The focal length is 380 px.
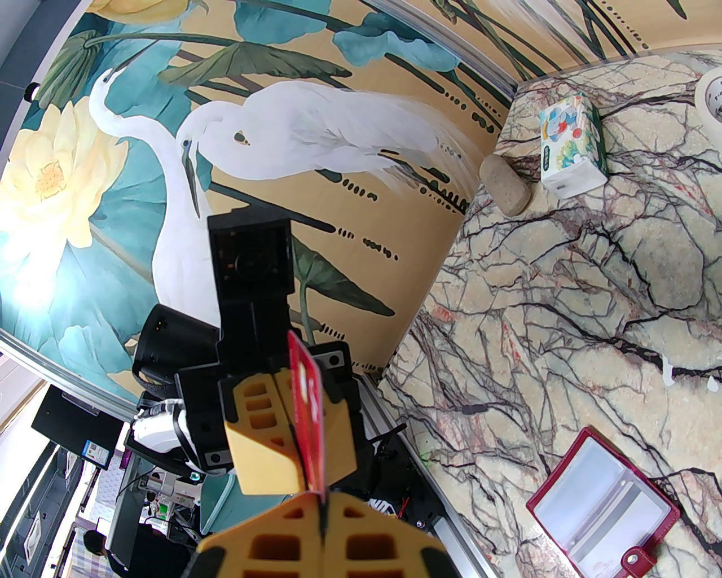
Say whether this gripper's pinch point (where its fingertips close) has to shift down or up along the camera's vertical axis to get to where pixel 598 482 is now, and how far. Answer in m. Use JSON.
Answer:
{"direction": "down", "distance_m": 0.121}

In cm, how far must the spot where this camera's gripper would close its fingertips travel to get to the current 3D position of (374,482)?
43.4

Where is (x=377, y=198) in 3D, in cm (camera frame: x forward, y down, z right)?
(71.2, -17.9, 9.8)

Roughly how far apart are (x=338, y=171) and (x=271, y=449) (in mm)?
627

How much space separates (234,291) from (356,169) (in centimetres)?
56.1

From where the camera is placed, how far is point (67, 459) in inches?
137.20

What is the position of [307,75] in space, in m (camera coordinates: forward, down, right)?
(0.630, -0.411, -0.036)

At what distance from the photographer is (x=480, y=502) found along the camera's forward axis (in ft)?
1.189

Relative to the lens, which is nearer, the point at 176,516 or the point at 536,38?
the point at 536,38

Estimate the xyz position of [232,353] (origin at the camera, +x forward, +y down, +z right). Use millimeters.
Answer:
(207, 34, -53)

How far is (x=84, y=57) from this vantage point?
53.0cm

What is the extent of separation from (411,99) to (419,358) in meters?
0.504

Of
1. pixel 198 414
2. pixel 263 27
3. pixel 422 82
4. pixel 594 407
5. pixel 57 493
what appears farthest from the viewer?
pixel 57 493

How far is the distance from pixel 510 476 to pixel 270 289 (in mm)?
345

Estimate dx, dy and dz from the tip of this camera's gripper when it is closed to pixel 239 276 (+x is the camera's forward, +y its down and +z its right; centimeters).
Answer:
(9.9, -5.7, -4.6)

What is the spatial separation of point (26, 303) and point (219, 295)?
742mm

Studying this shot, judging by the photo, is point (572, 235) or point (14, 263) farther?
point (14, 263)

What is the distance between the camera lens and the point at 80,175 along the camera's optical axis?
592 mm

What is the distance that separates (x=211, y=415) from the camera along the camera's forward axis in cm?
19.4

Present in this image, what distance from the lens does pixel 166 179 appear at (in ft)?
2.066

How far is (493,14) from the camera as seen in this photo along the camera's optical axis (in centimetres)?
49.6

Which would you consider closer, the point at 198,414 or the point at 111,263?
the point at 198,414

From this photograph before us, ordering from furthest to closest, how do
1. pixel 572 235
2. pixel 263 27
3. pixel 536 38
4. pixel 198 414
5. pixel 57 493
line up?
pixel 57 493 > pixel 263 27 > pixel 536 38 > pixel 572 235 > pixel 198 414

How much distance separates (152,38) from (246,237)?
672mm

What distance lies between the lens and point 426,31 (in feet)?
2.075

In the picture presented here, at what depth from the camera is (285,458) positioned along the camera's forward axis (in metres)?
0.128

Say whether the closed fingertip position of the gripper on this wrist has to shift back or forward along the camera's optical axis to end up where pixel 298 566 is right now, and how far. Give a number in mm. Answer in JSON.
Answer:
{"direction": "back", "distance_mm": 36}
